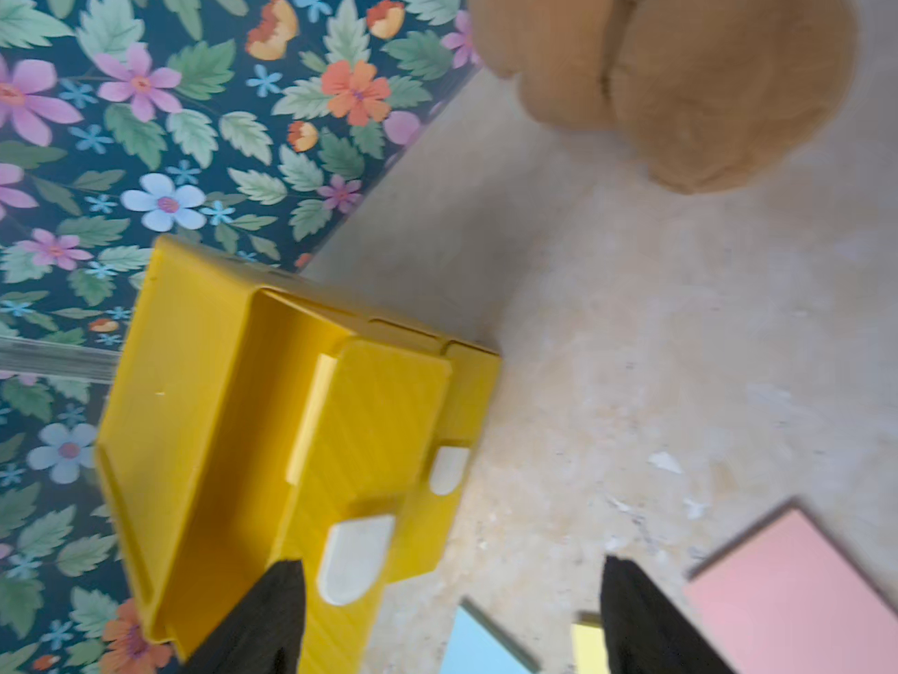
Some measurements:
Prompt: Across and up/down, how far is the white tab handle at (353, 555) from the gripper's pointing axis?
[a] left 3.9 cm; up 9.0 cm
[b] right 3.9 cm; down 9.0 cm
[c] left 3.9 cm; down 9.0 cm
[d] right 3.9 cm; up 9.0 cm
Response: [c]

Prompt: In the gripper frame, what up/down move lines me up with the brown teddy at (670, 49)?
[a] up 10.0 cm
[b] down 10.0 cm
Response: [a]

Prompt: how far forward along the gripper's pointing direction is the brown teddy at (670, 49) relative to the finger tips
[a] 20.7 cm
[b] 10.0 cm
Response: [a]

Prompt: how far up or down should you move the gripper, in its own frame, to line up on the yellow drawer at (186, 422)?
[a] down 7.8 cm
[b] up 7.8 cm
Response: [a]

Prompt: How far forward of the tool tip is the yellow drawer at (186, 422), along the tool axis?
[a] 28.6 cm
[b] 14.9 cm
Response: [b]

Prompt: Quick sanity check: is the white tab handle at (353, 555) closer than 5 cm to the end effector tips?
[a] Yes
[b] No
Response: [b]

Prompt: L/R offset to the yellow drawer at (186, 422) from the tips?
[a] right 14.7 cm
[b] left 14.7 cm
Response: [b]

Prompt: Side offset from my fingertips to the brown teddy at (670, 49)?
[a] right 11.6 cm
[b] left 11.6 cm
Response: [a]

